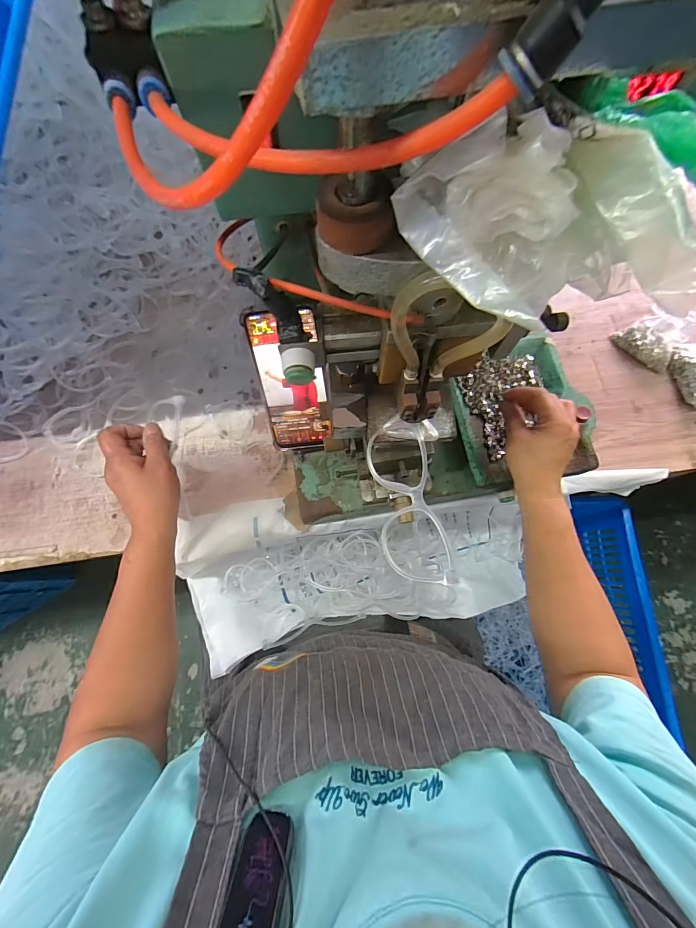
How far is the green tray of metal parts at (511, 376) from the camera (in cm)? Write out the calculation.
Opposite edges: (533, 338), (576, 475)
Physical span ~ 17.5 cm
Span in the image = sqrt((576 - 533)**2 + (475 - 338)**2) = 144 px
Focal length ~ 360 px
Distance = focal length * physical span / span in the image = 360 * 17.5 / 144 = 43.8 cm
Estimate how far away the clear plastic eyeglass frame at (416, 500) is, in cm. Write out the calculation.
Opposite edges: (398, 415), (419, 582)
Physical span ~ 13.6 cm
Span in the image = sqrt((419 - 398)**2 + (582 - 415)**2) = 168 px
Distance = focal length * physical span / span in the image = 360 * 13.6 / 168 = 29.1 cm
